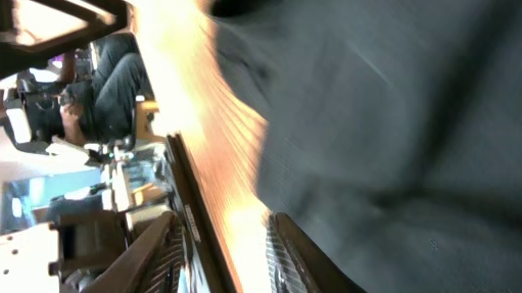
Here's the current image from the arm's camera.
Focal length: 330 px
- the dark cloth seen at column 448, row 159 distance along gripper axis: 34 millimeters
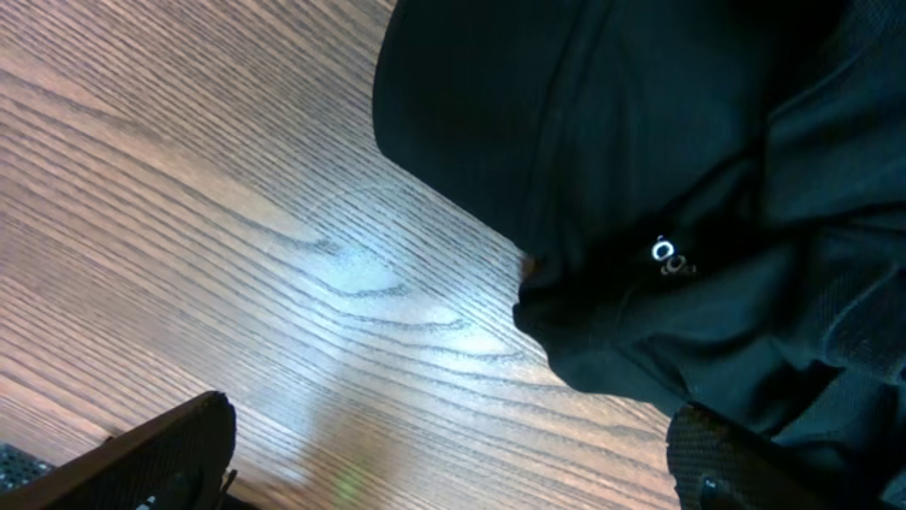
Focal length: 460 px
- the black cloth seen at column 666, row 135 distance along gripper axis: 85 millimeters
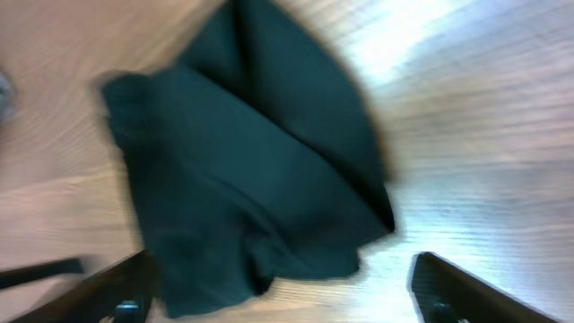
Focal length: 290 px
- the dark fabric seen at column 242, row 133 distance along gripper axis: 127 millimeters
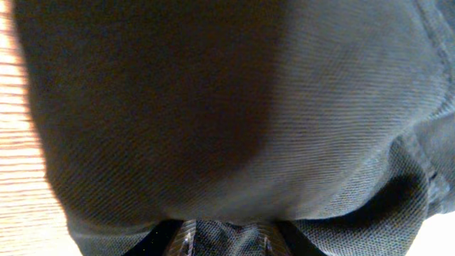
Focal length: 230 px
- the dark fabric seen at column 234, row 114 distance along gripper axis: 5 millimeters
